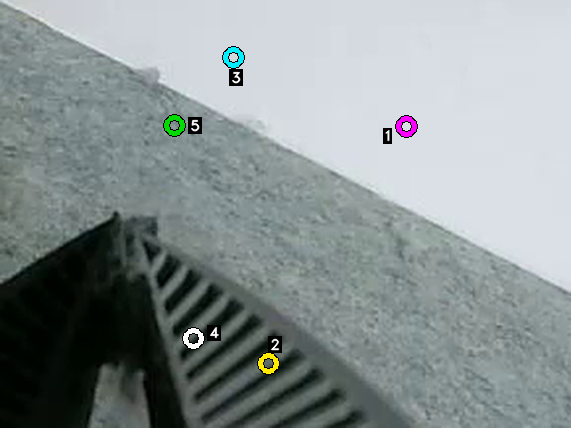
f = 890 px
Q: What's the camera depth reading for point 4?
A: 4 in
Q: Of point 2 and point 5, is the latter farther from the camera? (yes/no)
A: Yes
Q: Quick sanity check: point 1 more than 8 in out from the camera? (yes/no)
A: Yes
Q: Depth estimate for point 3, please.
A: 18 in
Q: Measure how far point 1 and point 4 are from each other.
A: 15 in
